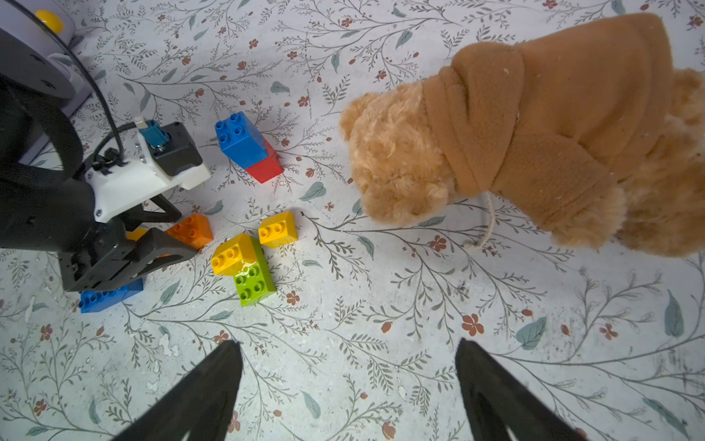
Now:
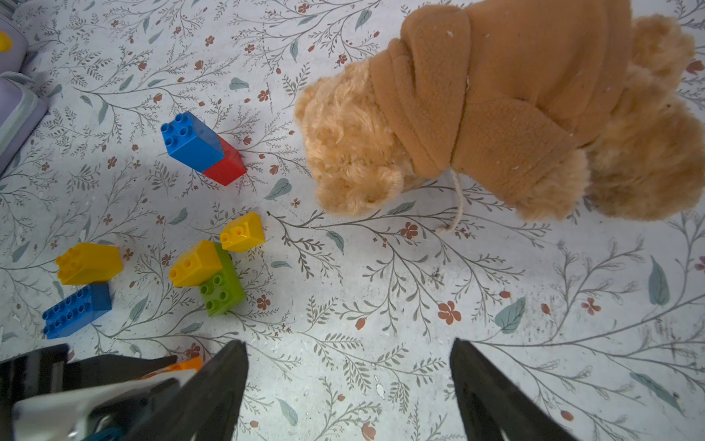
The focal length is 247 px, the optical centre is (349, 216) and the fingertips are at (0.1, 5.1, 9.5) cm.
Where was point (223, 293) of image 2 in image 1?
[257, 285]
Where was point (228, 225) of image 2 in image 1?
[265, 221]
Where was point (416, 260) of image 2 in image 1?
[443, 272]
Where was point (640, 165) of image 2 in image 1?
[668, 205]
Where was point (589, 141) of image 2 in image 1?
[621, 179]
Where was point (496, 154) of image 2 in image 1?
[540, 183]
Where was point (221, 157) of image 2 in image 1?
[265, 157]
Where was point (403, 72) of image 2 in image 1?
[458, 100]
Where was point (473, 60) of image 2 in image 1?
[525, 96]
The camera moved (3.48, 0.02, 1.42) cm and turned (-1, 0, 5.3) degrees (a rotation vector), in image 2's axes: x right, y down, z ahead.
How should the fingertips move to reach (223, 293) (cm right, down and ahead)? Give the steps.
Same point in image 1: (257, 285)
Lens distortion: small
Without the rotation = (257, 285) rotated by (1, 0, -5.3) degrees = (264, 289)
Parallax in x = 264 − 223 = 41 px
Pixels from centre = 264 − 349 = -85 px
Depth = (focal length × move right − pixels from centre × move ahead) ÷ parallax = (247 × 3.48 − (-85) × 1.42) ÷ 41 = (859.56 − (-120.7)) ÷ 41 = 980.26 ÷ 41 = 23.9 cm
Right of the camera ≈ -12.3 cm
Down from the camera ≈ 7.0 cm
Offset = (right, down, depth) − fingertips = (-12.3, 7.0, 23.9) − (0.1, 5.1, 9.5) = (-12.4, 1.9, 14.4) cm
Between the fingers? no
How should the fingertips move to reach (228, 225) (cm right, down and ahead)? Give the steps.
Same point in image 1: (265, 221)
Lens distortion: small
Without the rotation = (265, 221) rotated by (1, 0, -5.3) degrees = (266, 224)
Parallax in x = 266 − 228 = 38 px
Pixels from centre = 266 − 349 = -83 px
Depth = (focal length × move right − pixels from centre × move ahead) ÷ parallax = (247 × 3.48 − (-83) × 1.42) ÷ 38 = (859.56 − (-117.86)) ÷ 38 = 977.42 ÷ 38 = 25.7 cm
Right of the camera = (x − centre x) × depth ÷ focal length = (228 − 349) × 25.7 ÷ 247 = -12.6 cm
Down from the camera = (y − centre y) × depth ÷ focal length = (225 − 216) × 25.7 ÷ 247 = 0.9 cm
Offset = (right, down, depth) − fingertips = (-12.6, 0.9, 25.7) − (0.1, 5.1, 9.5) = (-12.7, -4.2, 16.2) cm
Between the fingers? no
